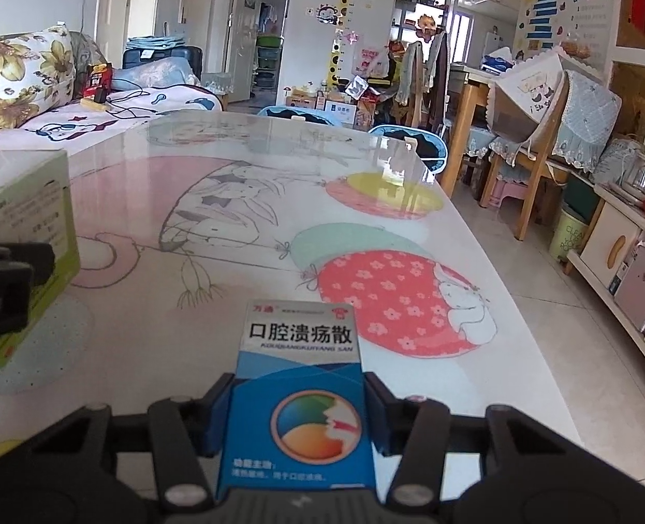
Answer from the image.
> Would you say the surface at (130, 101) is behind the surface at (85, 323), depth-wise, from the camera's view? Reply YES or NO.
YES.
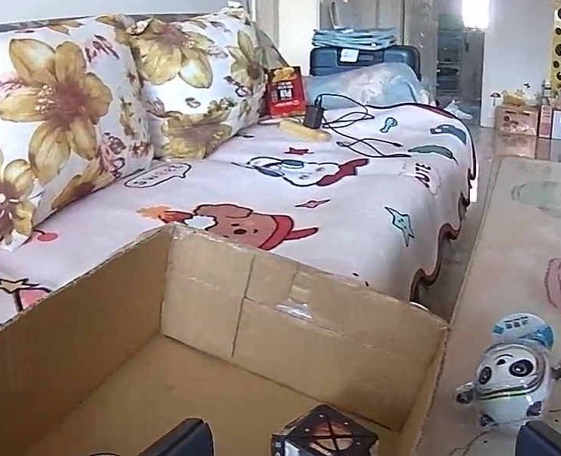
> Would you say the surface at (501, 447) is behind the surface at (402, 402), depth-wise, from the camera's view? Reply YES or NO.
NO.
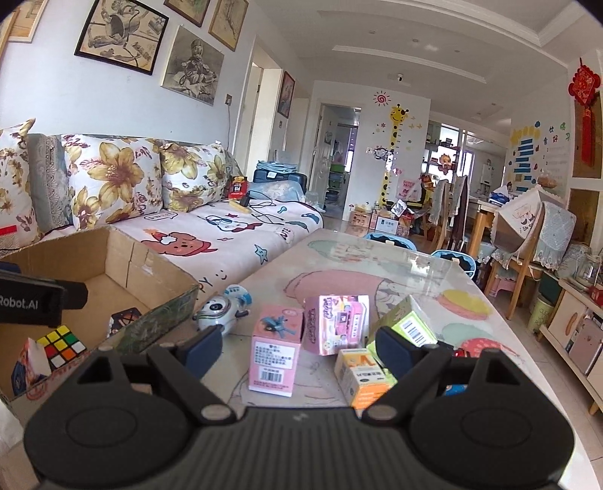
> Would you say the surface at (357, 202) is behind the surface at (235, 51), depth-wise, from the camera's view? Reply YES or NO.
YES.
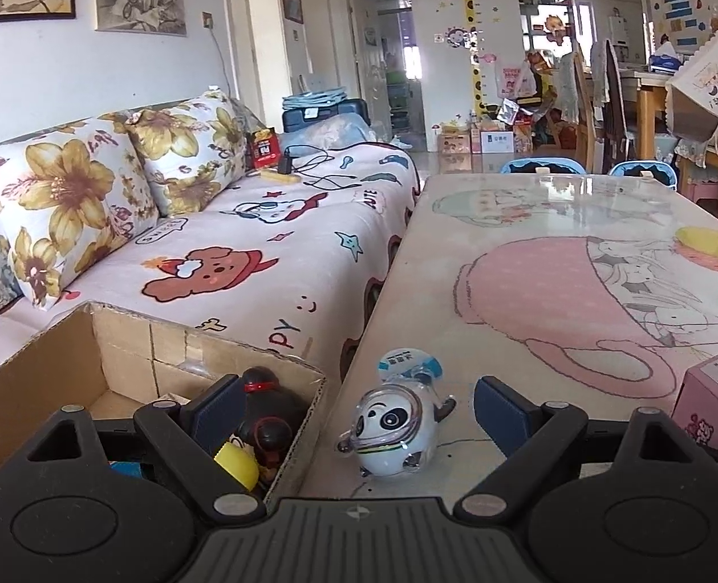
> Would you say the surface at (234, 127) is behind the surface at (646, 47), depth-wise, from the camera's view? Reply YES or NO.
NO.
